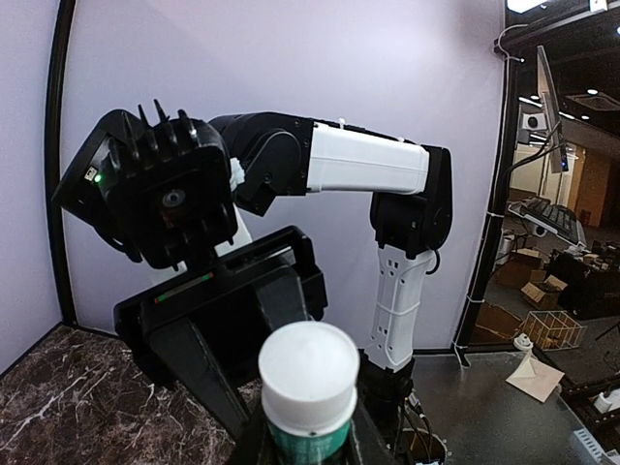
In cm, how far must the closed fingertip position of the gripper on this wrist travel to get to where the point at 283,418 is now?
4.0

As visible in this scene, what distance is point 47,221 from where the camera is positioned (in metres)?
0.646

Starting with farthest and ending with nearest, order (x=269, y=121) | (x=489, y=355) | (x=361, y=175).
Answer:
(x=489, y=355) → (x=361, y=175) → (x=269, y=121)

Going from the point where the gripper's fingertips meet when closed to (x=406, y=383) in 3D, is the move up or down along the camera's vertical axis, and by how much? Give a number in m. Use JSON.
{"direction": "down", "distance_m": 0.177}

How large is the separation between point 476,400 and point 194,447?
0.547m

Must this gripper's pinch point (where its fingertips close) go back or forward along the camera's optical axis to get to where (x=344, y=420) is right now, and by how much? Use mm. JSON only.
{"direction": "back", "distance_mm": 33}

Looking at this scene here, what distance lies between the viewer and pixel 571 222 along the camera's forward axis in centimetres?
61.1

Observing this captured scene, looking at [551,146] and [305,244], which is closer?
[305,244]

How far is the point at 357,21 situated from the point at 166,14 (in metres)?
0.397

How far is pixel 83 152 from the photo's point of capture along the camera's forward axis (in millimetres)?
149

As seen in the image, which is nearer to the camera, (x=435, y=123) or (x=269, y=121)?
(x=269, y=121)

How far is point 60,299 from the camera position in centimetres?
69.8

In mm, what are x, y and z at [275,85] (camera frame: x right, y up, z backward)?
(-51, 285, -596)

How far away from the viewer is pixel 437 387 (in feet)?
2.017

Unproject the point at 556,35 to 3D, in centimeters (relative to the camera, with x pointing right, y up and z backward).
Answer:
(43.1, 33.6, -37.6)

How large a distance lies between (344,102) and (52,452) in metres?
0.803

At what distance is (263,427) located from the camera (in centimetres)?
7.3

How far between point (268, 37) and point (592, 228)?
4.938 m

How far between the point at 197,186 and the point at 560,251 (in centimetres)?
403.1

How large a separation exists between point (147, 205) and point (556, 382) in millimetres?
900

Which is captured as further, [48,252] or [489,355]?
[489,355]

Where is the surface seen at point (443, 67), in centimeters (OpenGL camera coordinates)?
(28.5, 33.7, -57.4)

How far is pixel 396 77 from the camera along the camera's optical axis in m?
0.585

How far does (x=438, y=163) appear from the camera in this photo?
34.6 cm

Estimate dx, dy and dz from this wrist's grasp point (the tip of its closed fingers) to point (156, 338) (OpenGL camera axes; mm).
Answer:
(-60, 12, -27)

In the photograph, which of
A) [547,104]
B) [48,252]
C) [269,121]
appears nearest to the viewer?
[269,121]

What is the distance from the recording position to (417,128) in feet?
2.007
